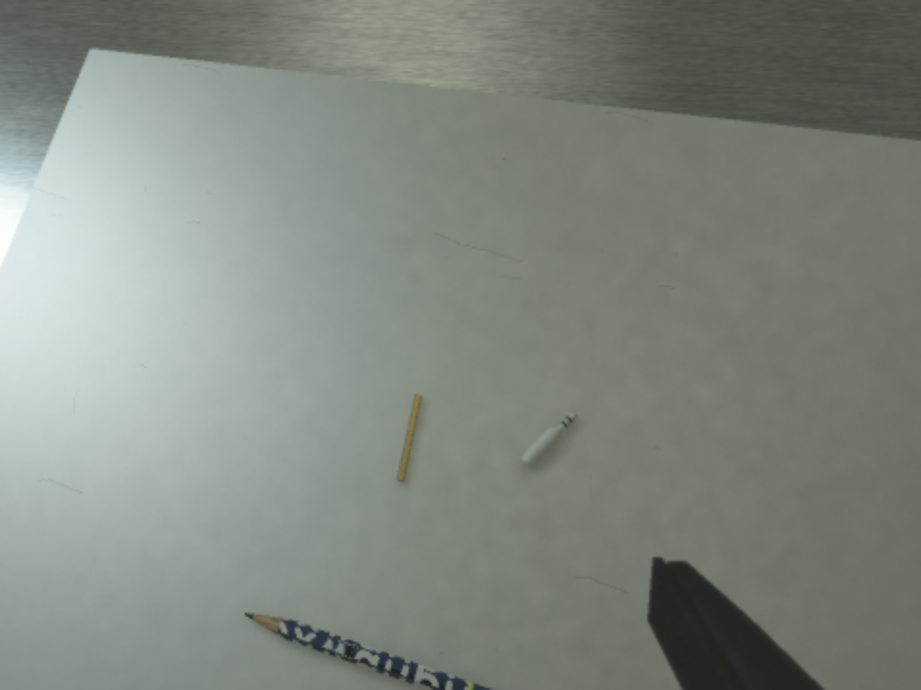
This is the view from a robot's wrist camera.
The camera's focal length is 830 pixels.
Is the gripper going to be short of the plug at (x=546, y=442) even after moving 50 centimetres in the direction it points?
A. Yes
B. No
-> B
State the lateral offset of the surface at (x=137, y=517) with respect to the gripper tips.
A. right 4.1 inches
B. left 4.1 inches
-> B
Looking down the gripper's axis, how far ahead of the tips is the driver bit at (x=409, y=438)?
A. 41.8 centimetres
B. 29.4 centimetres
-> B
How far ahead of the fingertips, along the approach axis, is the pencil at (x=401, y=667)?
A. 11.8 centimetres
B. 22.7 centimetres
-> B
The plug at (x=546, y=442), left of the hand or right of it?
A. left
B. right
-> B
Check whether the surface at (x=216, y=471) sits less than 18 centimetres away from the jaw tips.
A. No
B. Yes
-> A
